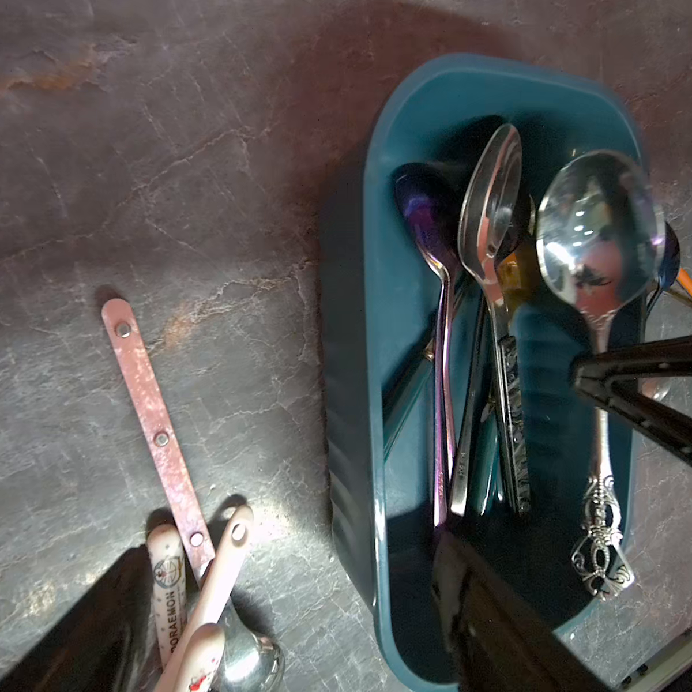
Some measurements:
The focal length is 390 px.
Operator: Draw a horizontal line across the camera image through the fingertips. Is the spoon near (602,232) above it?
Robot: Yes.
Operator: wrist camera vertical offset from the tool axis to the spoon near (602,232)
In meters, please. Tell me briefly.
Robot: Should be 0.049 m up.
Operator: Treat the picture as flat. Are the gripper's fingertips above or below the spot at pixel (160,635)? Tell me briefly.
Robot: The gripper's fingertips appear above the spot at pixel (160,635) in the picture.
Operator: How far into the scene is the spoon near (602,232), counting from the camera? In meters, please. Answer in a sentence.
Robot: I'd say 0.182 m.
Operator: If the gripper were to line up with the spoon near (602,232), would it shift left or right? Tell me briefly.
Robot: right
